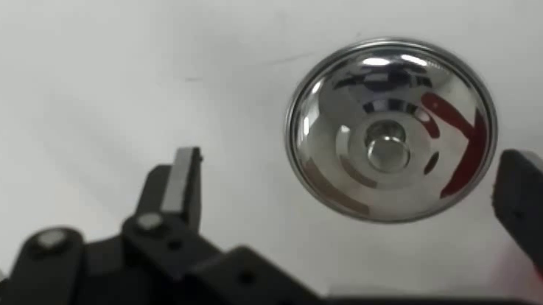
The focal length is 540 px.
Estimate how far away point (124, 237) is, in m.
0.111
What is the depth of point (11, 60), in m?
0.277
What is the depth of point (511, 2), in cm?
21.7
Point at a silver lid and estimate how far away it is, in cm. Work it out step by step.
Position in the image: (389, 116)
Endpoints: (286, 130), (496, 130)
Apparent size = 496 − 286 = 210 px
True size ≈ 9.3 cm
Distance from the camera = focal length × true size / apparent size = 540 × 9.3 / 210 = 23.9 cm
